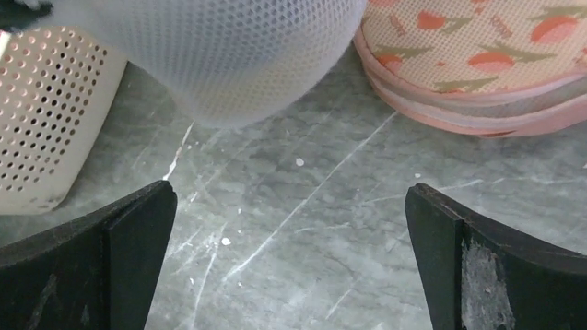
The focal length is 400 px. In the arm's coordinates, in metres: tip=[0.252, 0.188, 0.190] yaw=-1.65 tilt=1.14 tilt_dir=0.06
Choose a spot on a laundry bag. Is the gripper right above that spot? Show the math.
Laundry bag: at (521, 38)
Where the gripper would land: (365, 220)
Error right in the picture ≈ 0.121 m
Error up in the picture ≈ 0.124 m
Picture right, in the arm's axes = (cos(yaw), sin(yaw)) = (cos(-1.65), sin(-1.65)) = (-0.079, -0.997)
Picture up, in the arm's axes = (-sin(yaw), cos(yaw)) = (0.997, -0.079)
Move = error right × picture right + error up × picture up = 0.121 × (-0.079, -0.997) + 0.124 × (0.997, -0.079) = (0.114, -0.130) m
New position = tip + move = (0.252, 0.188) + (0.114, -0.130) = (0.366, 0.058) m
Distance to move = √(0.114² + (-0.130)²) = 0.173 m
Lined up (within 0.02 m)? 0.173 ≥ 0.02, so no
